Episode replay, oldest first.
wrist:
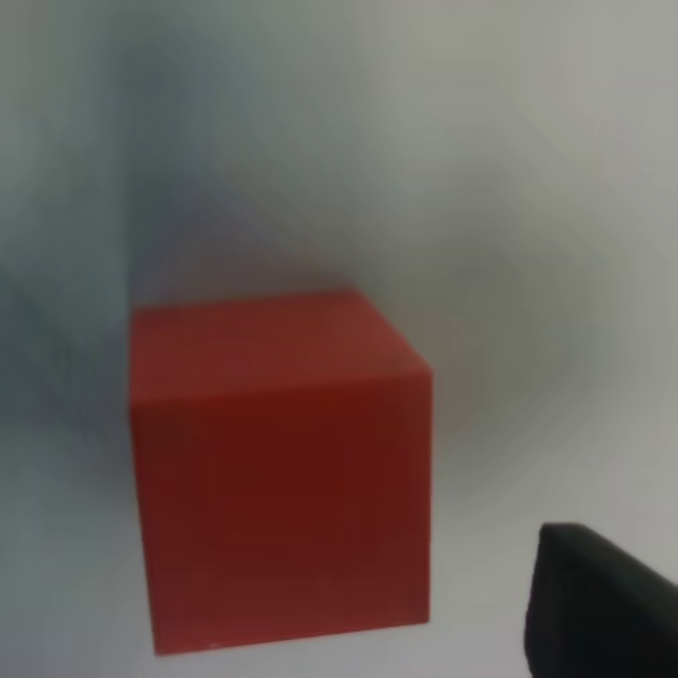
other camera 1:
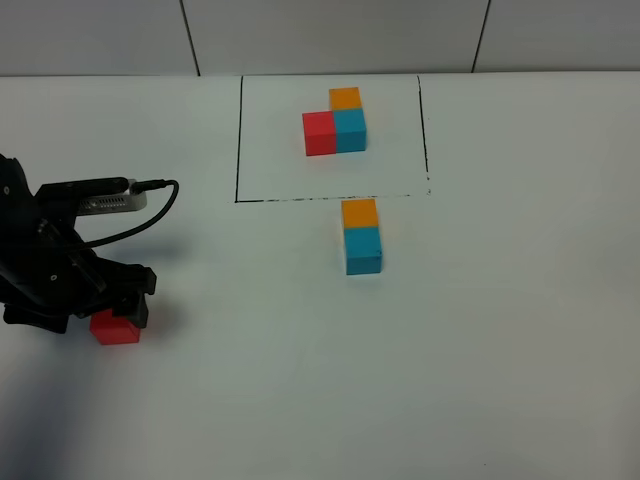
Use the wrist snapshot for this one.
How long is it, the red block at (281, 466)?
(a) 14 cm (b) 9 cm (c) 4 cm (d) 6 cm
d
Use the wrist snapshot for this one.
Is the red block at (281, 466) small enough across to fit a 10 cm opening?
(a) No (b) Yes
b
